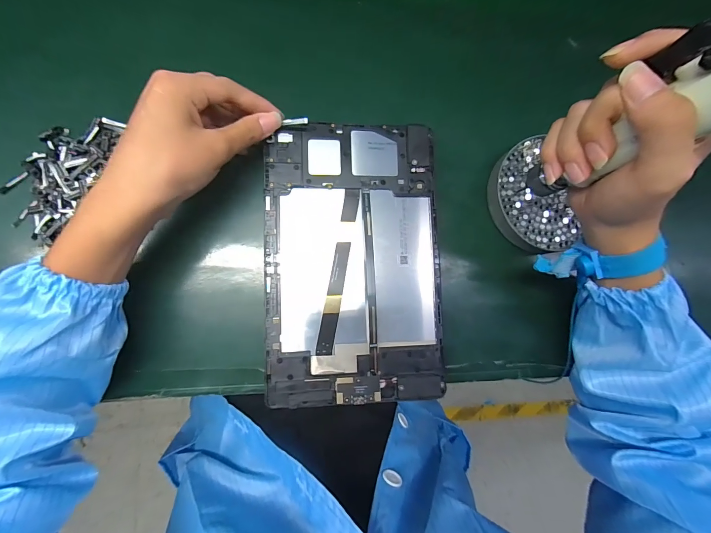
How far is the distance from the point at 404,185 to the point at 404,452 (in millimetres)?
297

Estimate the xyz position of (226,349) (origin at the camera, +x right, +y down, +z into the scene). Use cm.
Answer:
(-11.5, 7.4, 28.8)

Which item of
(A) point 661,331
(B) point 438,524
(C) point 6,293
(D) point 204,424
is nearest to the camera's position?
(C) point 6,293

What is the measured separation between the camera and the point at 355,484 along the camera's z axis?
38.9cm

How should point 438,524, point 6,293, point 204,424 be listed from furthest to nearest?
point 204,424 → point 438,524 → point 6,293

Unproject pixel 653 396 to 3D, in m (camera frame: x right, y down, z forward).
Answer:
(0.231, 0.100, 0.250)

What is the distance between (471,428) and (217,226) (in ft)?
3.641

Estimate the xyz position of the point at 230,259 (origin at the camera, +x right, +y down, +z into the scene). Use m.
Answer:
(-0.112, -0.006, 0.288)

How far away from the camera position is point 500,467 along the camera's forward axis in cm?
107.7

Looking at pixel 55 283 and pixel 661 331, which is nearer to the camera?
pixel 55 283

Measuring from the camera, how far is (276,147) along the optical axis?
27.6 centimetres

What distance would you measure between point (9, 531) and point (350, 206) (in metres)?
0.302

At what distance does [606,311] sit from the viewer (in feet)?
0.865

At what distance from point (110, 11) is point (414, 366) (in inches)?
16.85

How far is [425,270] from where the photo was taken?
28.4cm

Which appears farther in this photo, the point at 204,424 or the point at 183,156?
the point at 204,424

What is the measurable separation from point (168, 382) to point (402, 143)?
11.51 inches

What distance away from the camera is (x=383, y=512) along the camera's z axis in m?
0.286

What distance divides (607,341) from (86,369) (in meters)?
0.394

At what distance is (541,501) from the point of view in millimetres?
1026

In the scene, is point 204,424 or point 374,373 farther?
point 204,424

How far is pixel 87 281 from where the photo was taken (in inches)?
8.23

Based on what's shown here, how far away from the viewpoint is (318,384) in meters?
0.265
